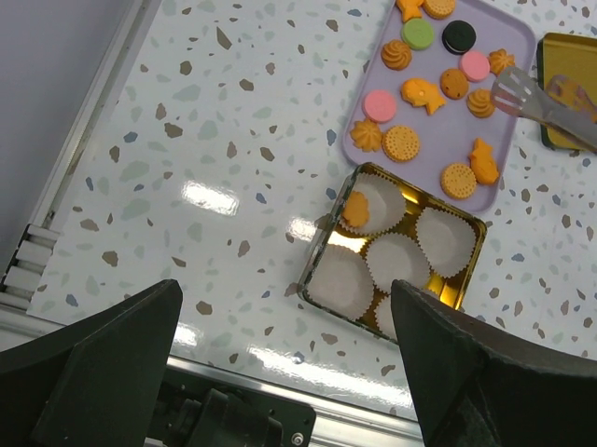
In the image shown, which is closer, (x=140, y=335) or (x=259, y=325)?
(x=140, y=335)

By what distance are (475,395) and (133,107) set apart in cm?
45.4

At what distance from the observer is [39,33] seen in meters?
0.349

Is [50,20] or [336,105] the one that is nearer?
[50,20]

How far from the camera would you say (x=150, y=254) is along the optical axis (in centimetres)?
40.5

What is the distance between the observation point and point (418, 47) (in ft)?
1.615

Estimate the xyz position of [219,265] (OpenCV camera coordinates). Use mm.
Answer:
(-97, 45, 416)

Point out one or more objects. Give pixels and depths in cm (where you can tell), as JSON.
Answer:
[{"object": "cookies", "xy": [403, 142], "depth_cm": 46.3}, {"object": "lilac tray", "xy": [511, 120]}]

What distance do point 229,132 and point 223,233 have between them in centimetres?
12.2

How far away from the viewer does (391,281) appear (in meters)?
0.415

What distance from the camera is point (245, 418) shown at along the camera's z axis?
11.06 inches

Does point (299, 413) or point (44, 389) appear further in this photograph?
point (299, 413)

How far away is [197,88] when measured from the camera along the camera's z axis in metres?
0.438

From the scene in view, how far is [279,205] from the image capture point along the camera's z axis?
437 mm

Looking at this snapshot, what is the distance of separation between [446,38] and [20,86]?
508 mm

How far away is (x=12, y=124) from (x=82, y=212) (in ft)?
0.344

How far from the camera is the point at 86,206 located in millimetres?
399

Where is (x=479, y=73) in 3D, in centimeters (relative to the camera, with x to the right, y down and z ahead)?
(24.4, -21.4, 50.2)
